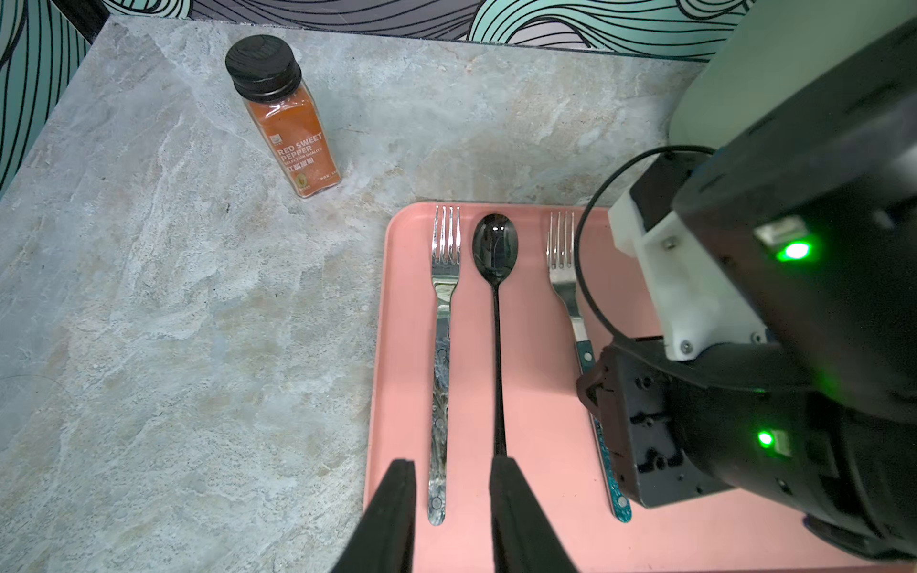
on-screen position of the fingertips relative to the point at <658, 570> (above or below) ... above
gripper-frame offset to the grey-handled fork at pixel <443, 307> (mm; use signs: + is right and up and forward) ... (-8, -42, 163)
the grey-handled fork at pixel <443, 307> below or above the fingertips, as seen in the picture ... above
